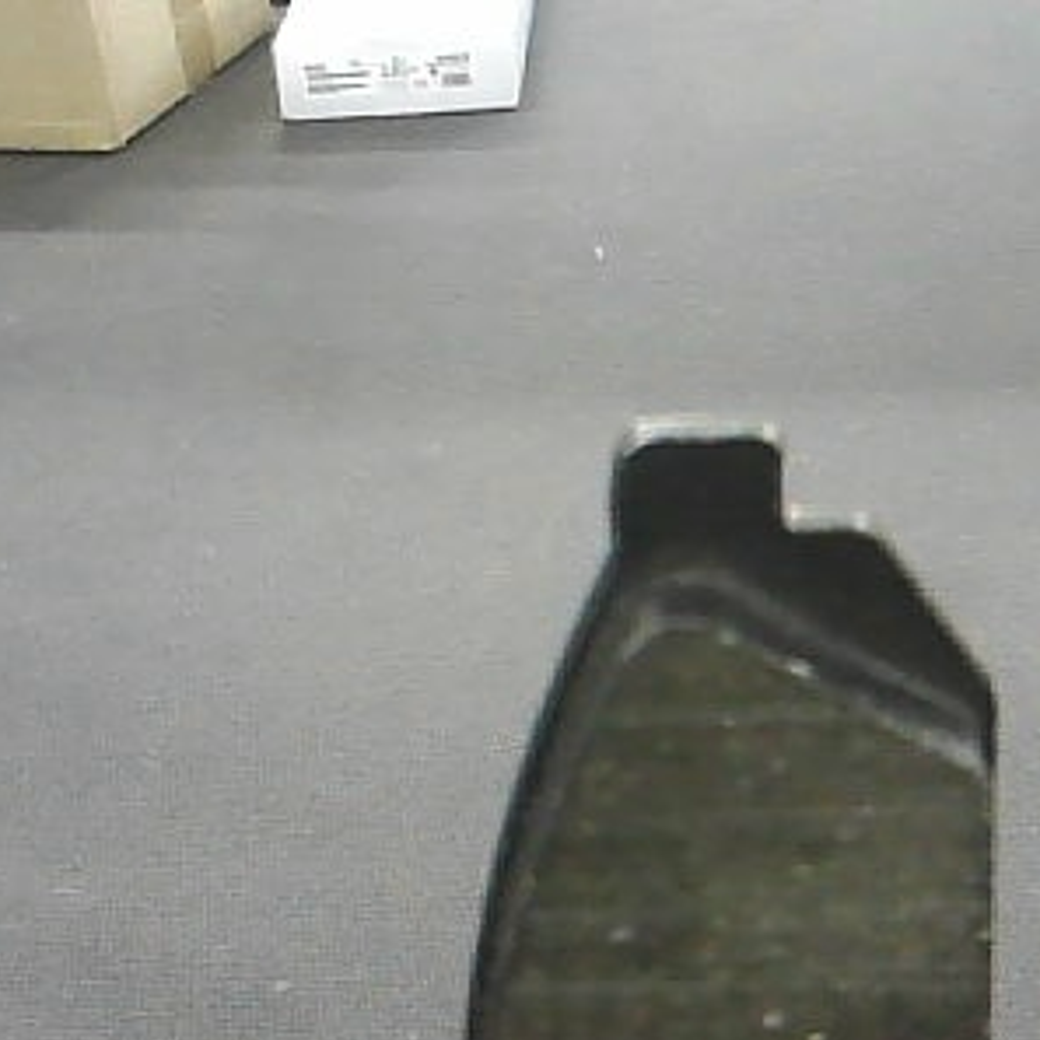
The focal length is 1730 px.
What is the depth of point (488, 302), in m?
0.807
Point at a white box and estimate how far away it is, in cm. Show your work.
Pixel: (400, 71)
Opposite edges: (274, 59), (523, 59)
Size in pixels = 523 - 274 = 249 px
True size: about 14.1 cm
Depth = focal length * true size / size in pixels = 1730 * 14.1 / 249 = 98.0 cm
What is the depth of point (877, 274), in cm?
81.1
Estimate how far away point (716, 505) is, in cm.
11.1
